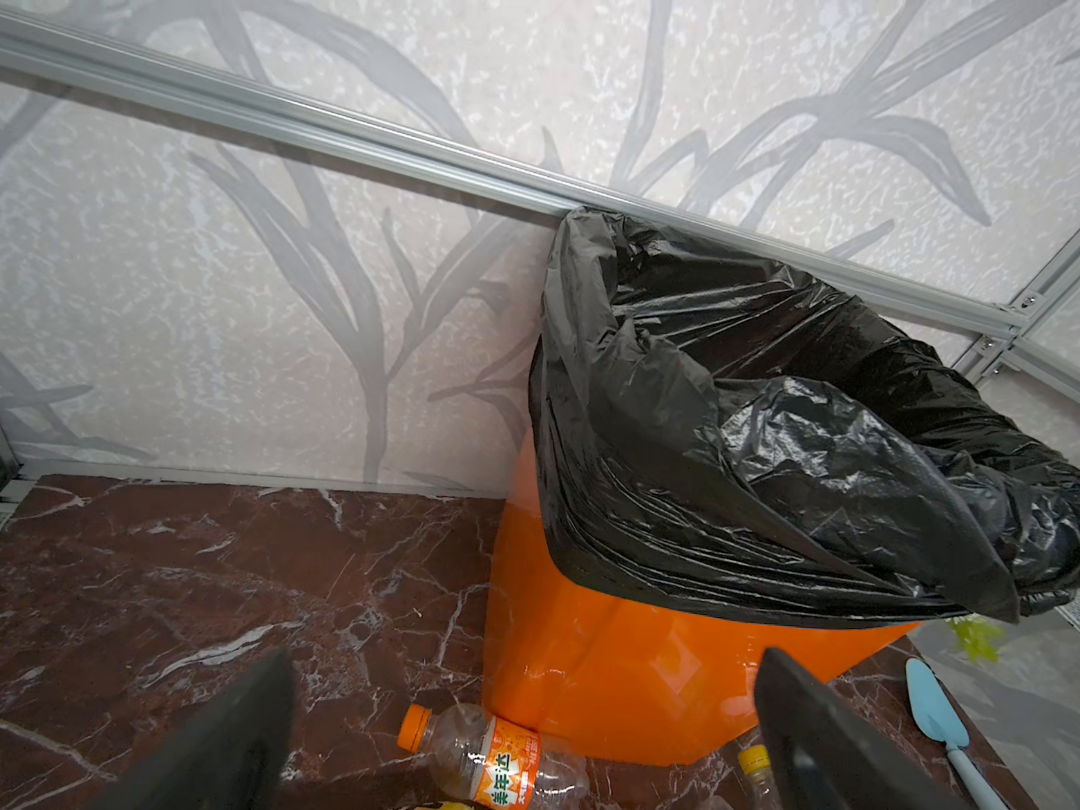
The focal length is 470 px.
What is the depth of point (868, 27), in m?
0.414
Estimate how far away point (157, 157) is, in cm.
38.1
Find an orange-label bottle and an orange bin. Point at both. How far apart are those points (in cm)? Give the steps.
Orange-label bottle: at (510, 750), depth ~ 37.4 cm
Orange bin: at (620, 675), depth ~ 34.3 cm
Difference in the image plane ~ 11.0 cm
Depth difference = 37.4 - 34.3 = 3.1 cm
Straight-line distance = sqrt(difference in the image plane**2 + depth difference**2) = sqrt(11.0**2 + 3.1**2) = 11.4 cm
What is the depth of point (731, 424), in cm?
18.2
